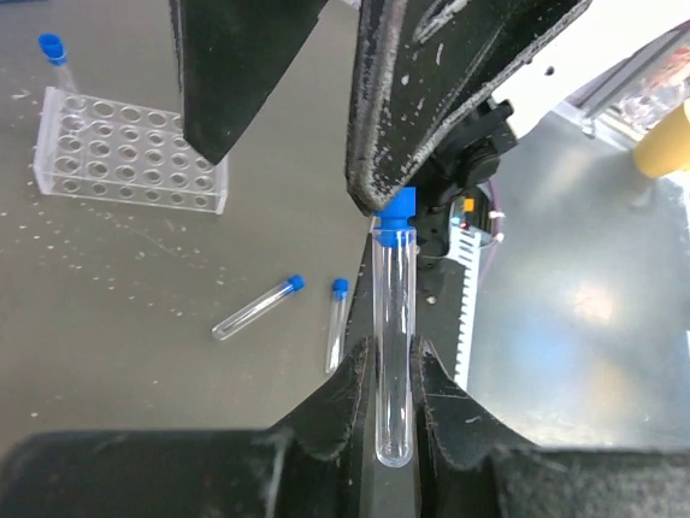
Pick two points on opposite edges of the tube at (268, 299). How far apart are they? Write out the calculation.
Real span ≈ 8.8 cm
Endpoints: (213, 337), (302, 278)
Apparent span = √((302 - 213)² + (337 - 278)²) = 107 px
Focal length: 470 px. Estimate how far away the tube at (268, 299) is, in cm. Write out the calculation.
Depth = focal length × real span / apparent span = 470 × 8.8 / 107 = 38.7 cm
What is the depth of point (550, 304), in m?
0.552
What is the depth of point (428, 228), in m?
0.496
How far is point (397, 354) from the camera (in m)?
0.142
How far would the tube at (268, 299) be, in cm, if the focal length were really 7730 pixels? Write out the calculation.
Depth = focal length × real span / apparent span = 7730 × 8.8 / 107 = 635.7 cm
